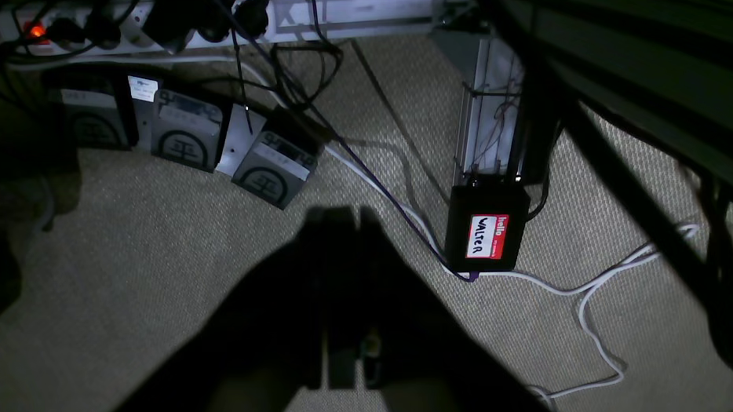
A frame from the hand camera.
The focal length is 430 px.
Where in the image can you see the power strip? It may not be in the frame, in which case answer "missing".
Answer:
column 136, row 22
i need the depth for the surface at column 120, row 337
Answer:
Approximately 0.817 m.
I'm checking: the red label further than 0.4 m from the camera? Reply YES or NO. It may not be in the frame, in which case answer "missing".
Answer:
YES
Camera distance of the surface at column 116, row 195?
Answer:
Roughly 0.653 m.
